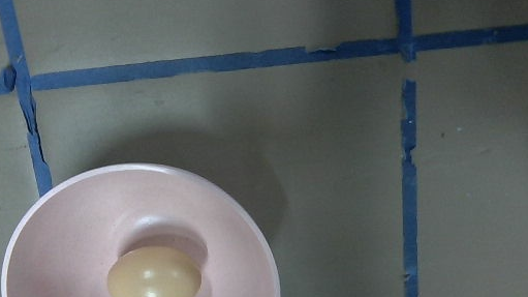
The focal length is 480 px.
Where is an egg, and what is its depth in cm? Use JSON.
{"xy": [152, 279], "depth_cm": 29.1}
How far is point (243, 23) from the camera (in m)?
0.290
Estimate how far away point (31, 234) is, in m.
0.257
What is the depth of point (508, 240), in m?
0.333
